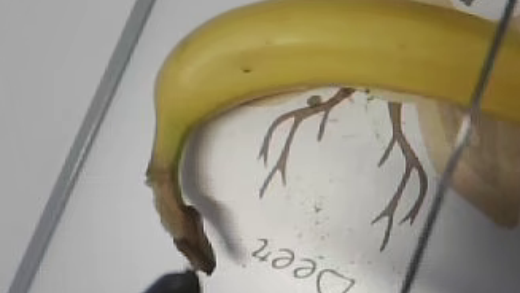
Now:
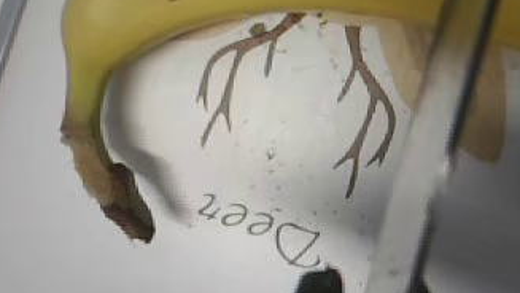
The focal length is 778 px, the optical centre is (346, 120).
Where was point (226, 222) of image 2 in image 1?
[275, 264]
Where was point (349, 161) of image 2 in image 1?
[384, 219]
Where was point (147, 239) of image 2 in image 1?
[208, 272]
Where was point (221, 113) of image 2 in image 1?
[278, 170]
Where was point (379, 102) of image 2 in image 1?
[414, 169]
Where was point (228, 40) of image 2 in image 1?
[288, 108]
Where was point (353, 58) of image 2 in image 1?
[394, 129]
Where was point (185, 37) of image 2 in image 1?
[253, 103]
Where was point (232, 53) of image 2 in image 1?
[292, 119]
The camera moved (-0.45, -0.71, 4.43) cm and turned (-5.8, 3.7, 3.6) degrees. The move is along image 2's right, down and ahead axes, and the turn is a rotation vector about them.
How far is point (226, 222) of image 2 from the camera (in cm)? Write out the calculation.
Match in image 1: (275, 264)
Lens distortion: small
Without the rotation = (275, 264) rotated by (5.8, -3.7, -3.6) degrees = (232, 190)
Parallax in y = 190 − 222 = -32 px
Pixels from centre = 190 − 120 = 70 px
Depth = (focal length × move down − pixels from centre × move ahead) / parallax = (778 × (-0.71) − 70 × 4.43) / (-32) = (-552.38 − 310.1) / (-32) = -862.48 / (-32) = 27.0 cm
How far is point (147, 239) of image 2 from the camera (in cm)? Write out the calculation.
Match in image 1: (208, 272)
Lens distortion: small
Without the rotation = (208, 272) rotated by (5.8, -3.7, -3.6) degrees = (165, 203)
Parallax in y = 203 − 239 = -36 px
Pixels from centre = 203 − 120 = 83 px
Depth = (focal length × move down − pixels from centre × move ahead) / parallax = (778 × (-0.71) − 83 × 4.43) / (-36) = (-552.38 − 367.69) / (-36) = -920.07 / (-36) = 25.6 cm
